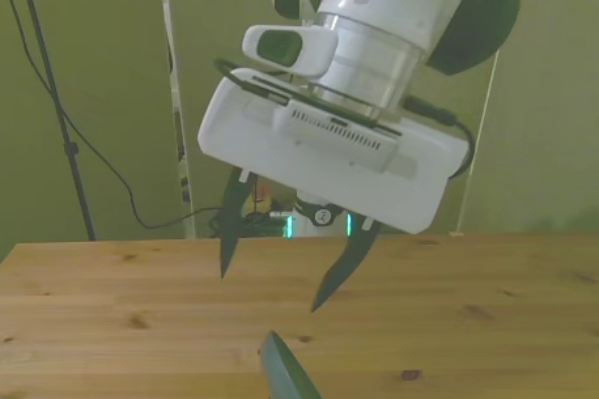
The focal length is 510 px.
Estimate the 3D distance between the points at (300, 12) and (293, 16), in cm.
1.6
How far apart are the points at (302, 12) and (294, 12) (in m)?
0.012
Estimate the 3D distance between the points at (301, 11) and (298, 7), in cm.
0.9
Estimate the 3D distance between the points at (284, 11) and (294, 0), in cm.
2.8
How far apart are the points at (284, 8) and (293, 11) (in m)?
0.015
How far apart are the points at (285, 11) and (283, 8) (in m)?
0.006
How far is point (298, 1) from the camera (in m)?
0.760
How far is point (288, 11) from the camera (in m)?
0.780
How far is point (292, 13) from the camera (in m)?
0.784
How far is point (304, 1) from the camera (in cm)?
75.9
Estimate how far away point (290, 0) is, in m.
0.760
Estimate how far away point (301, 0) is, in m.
0.758
